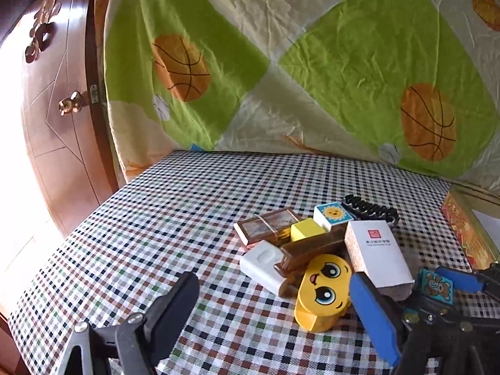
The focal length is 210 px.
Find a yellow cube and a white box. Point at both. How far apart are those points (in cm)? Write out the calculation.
Yellow cube: pixel (306, 229), depth ≈ 21.6 cm
White box: pixel (374, 251), depth ≈ 16.0 cm
Gap in the image plane ≈ 5.1 cm
Depth gap = 21.6 − 16.0 = 5.6 cm
Straight-line distance = √(gap in the image plane² + depth gap²) = √(5.1² + 5.6²) = 7.6 cm
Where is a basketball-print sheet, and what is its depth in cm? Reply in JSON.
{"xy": [430, 75], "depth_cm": 25.7}
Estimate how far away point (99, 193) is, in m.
0.532
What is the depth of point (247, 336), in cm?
15.1
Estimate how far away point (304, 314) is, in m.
0.149
